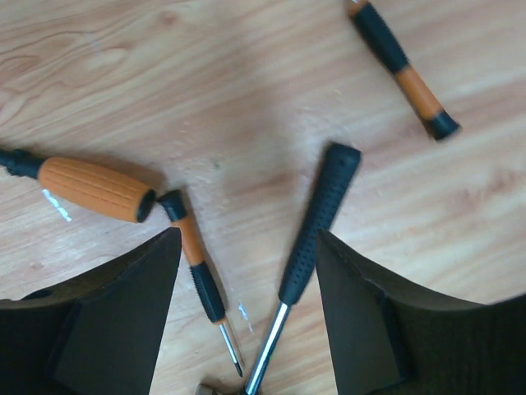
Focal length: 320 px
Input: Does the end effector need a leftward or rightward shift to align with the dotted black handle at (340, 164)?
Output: Right
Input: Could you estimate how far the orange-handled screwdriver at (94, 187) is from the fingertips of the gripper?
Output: 9.4 cm
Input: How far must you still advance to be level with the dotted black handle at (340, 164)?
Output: 5.3 cm
